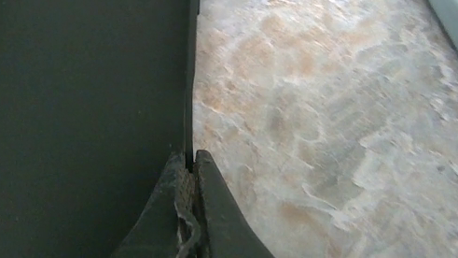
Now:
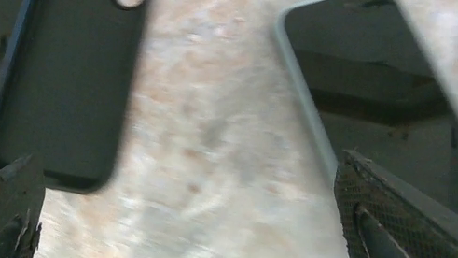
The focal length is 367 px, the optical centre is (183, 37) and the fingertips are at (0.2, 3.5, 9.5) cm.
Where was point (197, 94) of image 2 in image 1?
[293, 95]
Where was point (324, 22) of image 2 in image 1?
out of view
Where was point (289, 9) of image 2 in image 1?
out of view
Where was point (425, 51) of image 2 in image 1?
out of view
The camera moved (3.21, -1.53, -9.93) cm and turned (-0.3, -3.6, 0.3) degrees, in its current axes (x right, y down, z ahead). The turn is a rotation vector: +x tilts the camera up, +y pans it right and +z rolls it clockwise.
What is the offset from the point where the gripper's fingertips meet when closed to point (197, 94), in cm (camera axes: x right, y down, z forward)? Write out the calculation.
Same point in image 1: (293, 95)
Lens distortion: small
Without the rotation = (293, 95) rotated by (0.3, 3.6, -0.3) degrees = (319, 94)
Parallax in x = 319 - 197 = 122 px
Pixels from centre = 319 - 183 = 136 px
Depth = (focal length * move right - pixels from centre * move ahead) / parallax = (367 * 3.21 - 136 * (-9.93)) / 122 = (1178.07 - (-1350.48)) / 122 = 2528.55 / 122 = 20.7 cm
Right of the camera = (x - centre x) * depth / focal length = (197 - 183) * 20.7 / 367 = 0.8 cm
Down from the camera = (y - centre y) * depth / focal length = (94 - 37) * 20.7 / 367 = 3.2 cm
From the fingertips = (right, down, depth) - fingertips = (0.8, 3.2, 20.7) - (0.2, 3.5, 9.5) = (0.6, -0.3, 11.2) cm
Between the fingers? no
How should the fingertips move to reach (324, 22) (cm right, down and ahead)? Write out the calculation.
Same point in image 1: out of view, so can't triangulate
Estimated depth: about 20.3 cm
Right of the camera = (x - centre x) * depth / focal length = (324 - 183) * 20.3 / 367 = 7.8 cm
Down from the camera = (y - centre y) * depth / focal length = (22 - 37) * 20.3 / 367 = -0.8 cm
From the fingertips = (right, down, depth) - fingertips = (7.8, -0.8, 20.3) - (0.2, 3.5, 9.5) = (7.6, -4.3, 10.8) cm
Between the fingers? no
